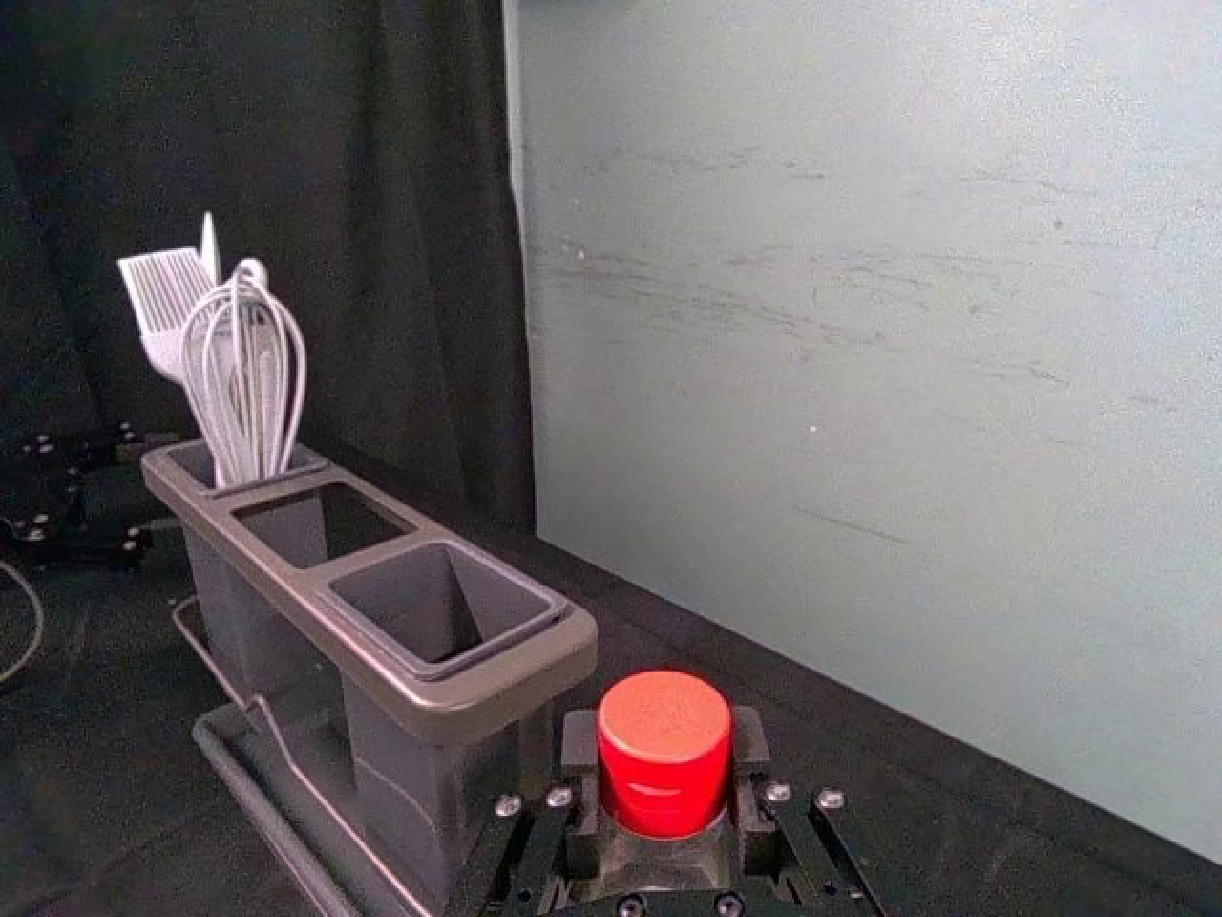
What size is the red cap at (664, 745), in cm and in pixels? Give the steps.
True size ≈ 3.1 cm
Edge pixels: (664, 671), (664, 837)
Apparent size = 837 - 671 = 166 px
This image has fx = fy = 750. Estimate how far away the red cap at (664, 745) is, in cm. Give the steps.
Depth = focal length · true size / apparent size = 750 · 3.1 / 166 = 14.0 cm
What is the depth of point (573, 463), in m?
1.01
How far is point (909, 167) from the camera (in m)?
0.63
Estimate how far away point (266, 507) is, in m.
0.29
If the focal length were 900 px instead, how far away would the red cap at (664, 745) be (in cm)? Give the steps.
Depth = focal length · true size / apparent size = 900 · 3.1 / 166 = 16.8 cm
